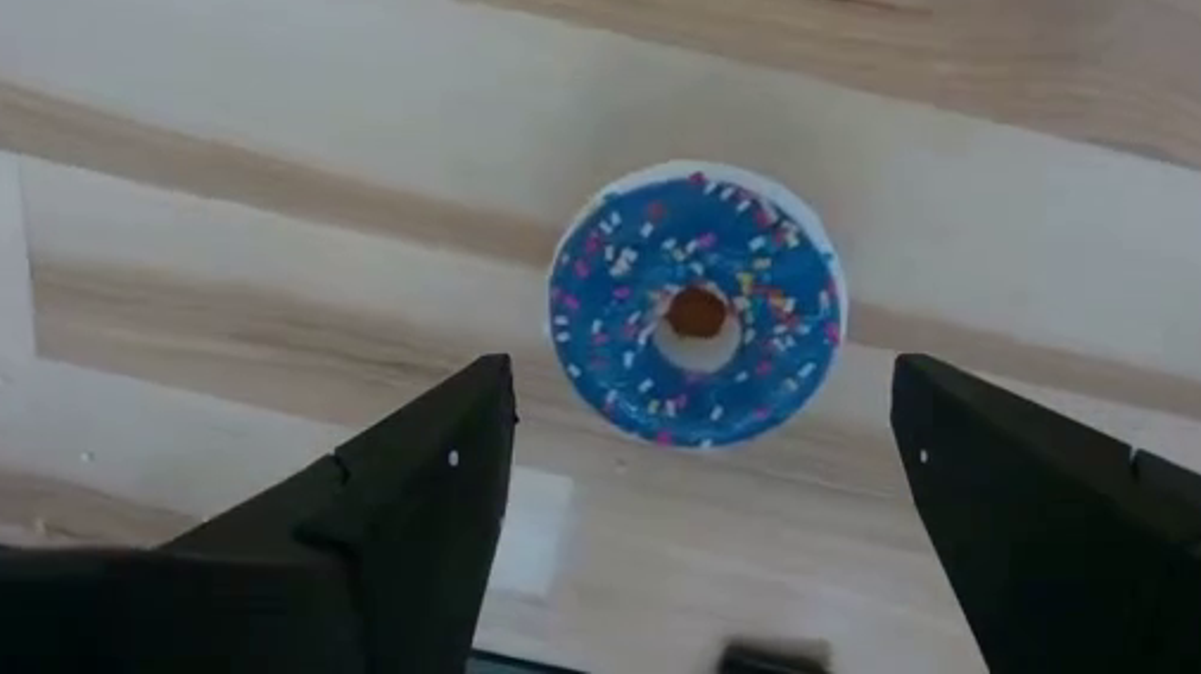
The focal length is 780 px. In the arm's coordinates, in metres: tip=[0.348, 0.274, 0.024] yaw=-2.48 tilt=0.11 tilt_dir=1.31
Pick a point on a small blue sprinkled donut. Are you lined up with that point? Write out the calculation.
Small blue sprinkled donut: at (696, 309)
Where the gripper would land: (707, 329)
Gap right in the image ≈ -0.002 m
Gap up in the image ≈ 0.004 m
Image right, in the arm's axes = (cos(yaw), sin(yaw)) = (cos(-2.48), sin(-2.48)) = (-0.789, -0.614)
Image up, in the arm's axes = (-sin(yaw), cos(yaw)) = (0.614, -0.789)
Move = gap right × image right + gap up × image up = -0.002 × (-0.789, -0.614) + 0.004 × (0.614, -0.789) = (0.004, -0.002) m
Goal = tip + move = (0.348, 0.274) + (0.004, -0.002) = (0.352, 0.272) m
Length of the move = √(0.004² + (-0.002)²) = 0.004 m
Lined up (within 0.02 m)? 0.004 < 0.02, so yes
